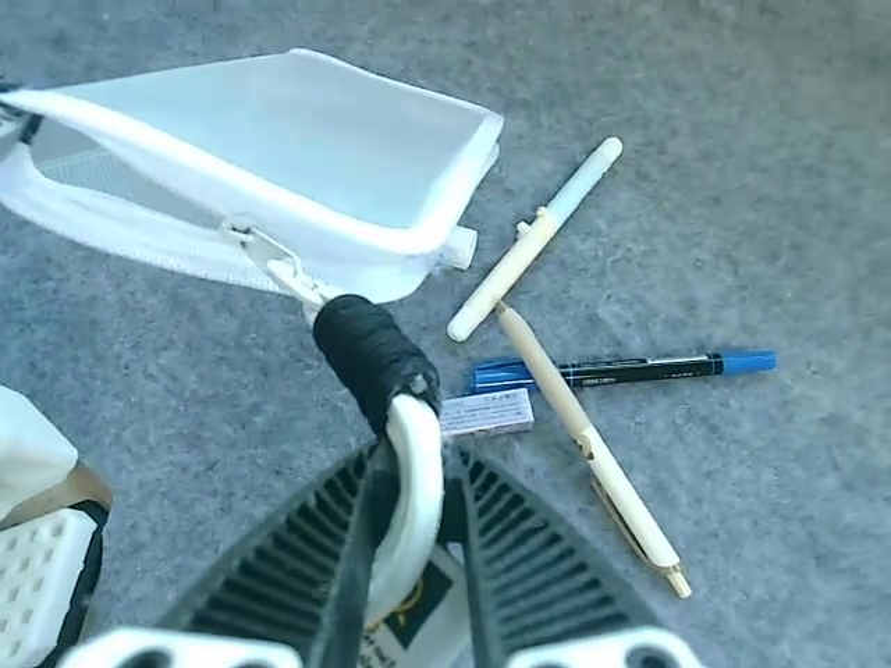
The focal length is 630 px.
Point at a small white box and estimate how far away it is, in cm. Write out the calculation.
Pixel: (486, 414)
Opposite edges: (483, 394), (488, 432)
Apparent span = sqrt((488 - 483)^2 + (432 - 394)^2) = 38 px
True span: about 1.6 cm
Depth = focal length * true span / apparent span = 630 * 1.6 / 38 = 26.5 cm
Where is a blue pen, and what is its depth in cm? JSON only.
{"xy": [618, 369], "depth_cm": 28.7}
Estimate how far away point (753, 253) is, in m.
0.32
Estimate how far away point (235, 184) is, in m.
0.17
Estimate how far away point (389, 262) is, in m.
0.18
